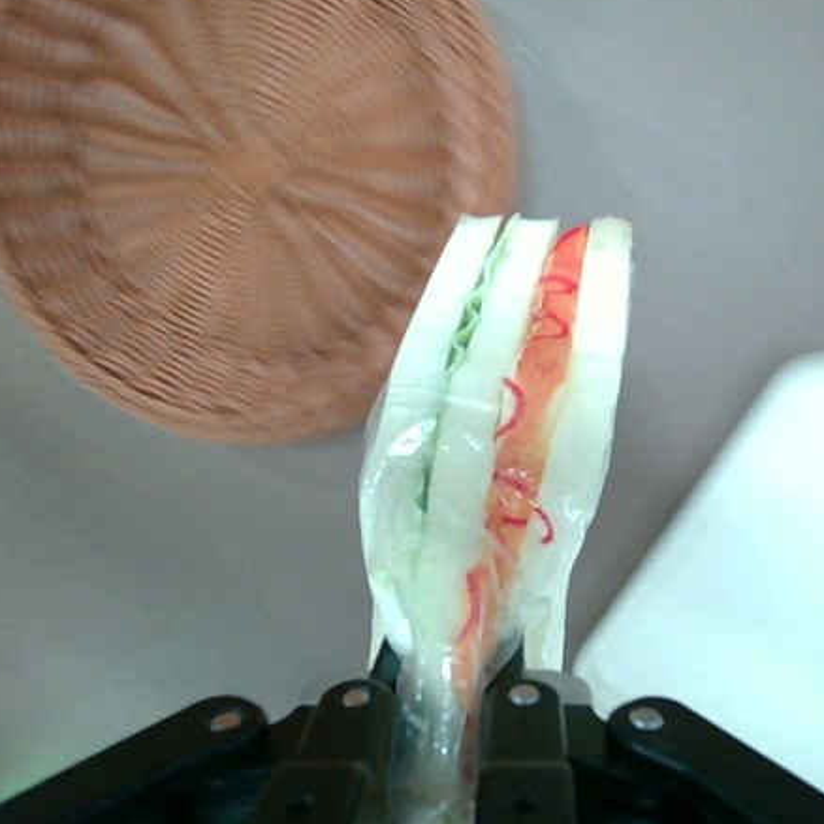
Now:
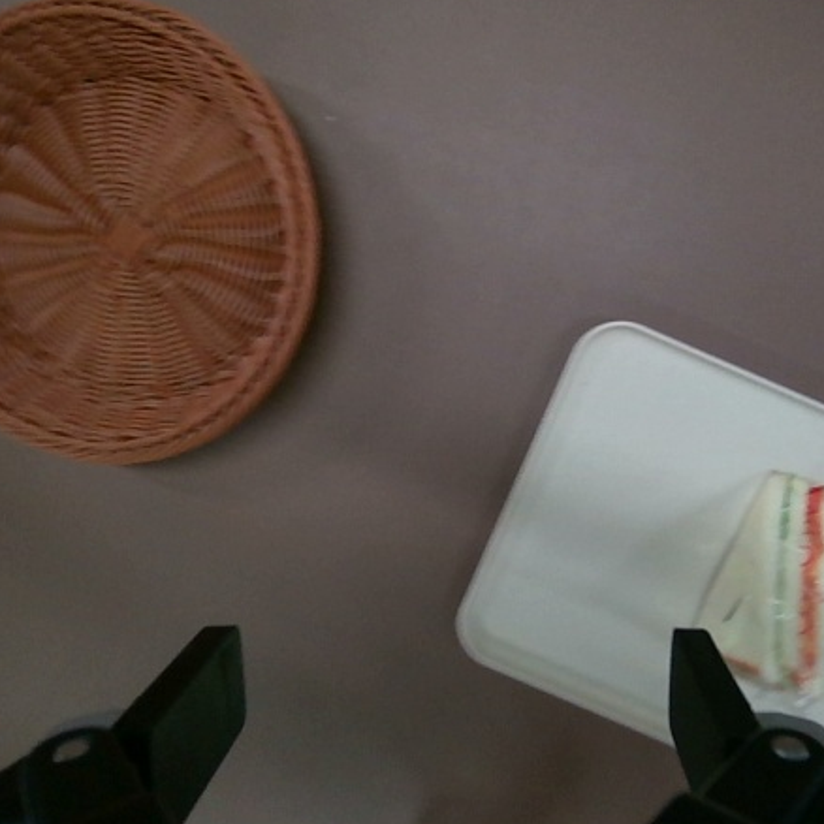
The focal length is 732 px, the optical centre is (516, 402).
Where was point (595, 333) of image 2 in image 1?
[798, 361]
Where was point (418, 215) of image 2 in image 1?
[615, 189]
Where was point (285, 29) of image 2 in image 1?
out of view
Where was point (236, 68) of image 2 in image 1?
out of view
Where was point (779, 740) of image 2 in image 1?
on the gripper
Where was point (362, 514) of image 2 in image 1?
hidden
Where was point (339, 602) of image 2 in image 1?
hidden
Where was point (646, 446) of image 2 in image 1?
out of view
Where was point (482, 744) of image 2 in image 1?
hidden
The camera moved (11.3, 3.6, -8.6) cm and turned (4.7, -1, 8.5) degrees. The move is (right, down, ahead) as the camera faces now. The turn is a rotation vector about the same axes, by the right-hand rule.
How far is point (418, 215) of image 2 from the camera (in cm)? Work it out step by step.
Same point in image 1: (615, 189)
Lens distortion: small
With the camera's turn undone = (615, 189) rotated by (-4.7, 1, -8.5) degrees = (598, 239)
Shift in x = 598 - 418 = 180 px
Pixels from centre = 598 - 516 = 82 px
Depth = (focal length * move right - pixels from centre * move ahead) / shift = (732 * 11.3 - 82 * (-8.6)) / 180 = (8271.6 - (-705.2)) / 180 = 8976.8 / 180 = 49.9 cm
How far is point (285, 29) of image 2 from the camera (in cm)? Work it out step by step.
Same point in image 1: out of view, so can't triangulate
Depth: about 48.8 cm
